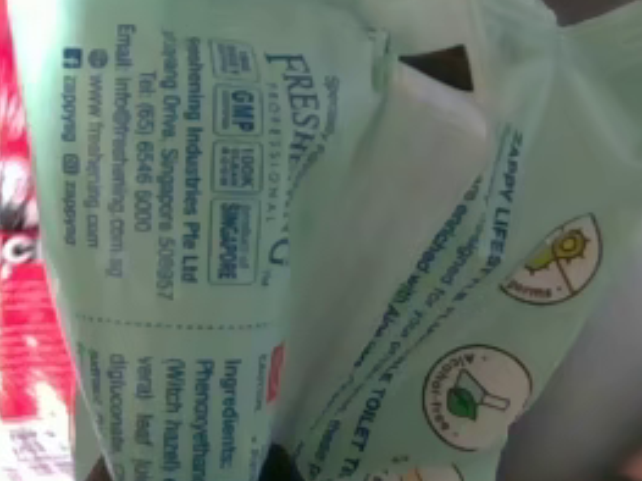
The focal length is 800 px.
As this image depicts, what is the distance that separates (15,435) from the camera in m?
0.153

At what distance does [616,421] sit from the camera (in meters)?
0.251

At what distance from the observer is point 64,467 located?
158mm

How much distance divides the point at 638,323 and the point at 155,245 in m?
0.215

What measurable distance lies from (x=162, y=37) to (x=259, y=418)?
0.119 feet

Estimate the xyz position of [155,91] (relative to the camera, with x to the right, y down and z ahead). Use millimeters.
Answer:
(-14, -13, 66)

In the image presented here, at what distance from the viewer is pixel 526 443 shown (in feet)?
0.799

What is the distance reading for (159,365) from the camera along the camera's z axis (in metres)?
0.070

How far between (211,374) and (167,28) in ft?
0.103

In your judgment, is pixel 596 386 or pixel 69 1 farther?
pixel 596 386

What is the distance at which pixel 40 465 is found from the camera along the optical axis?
156mm

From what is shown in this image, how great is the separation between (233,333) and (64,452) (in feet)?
0.338

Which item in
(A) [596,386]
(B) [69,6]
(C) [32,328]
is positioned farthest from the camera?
(A) [596,386]

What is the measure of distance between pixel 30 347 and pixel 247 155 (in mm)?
99

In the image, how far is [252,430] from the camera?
0.246 feet

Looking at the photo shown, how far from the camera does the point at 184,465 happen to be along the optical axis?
0.239 feet

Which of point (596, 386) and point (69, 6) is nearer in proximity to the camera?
point (69, 6)

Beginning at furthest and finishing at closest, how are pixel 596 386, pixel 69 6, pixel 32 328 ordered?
pixel 596 386, pixel 32 328, pixel 69 6

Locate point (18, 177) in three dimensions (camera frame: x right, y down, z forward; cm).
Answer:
(-5.7, -1.2, 14.2)

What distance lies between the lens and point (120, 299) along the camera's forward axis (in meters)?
0.069

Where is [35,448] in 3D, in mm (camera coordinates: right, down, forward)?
(-58, 42, 155)
